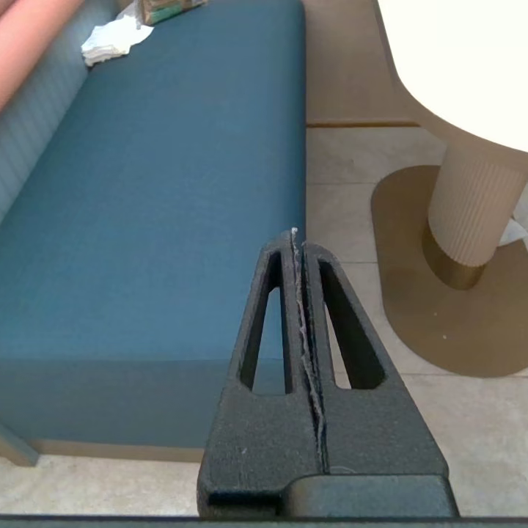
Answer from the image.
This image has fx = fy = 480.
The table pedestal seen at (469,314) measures 40.6cm across.
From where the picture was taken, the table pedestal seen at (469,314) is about 115.2cm away.
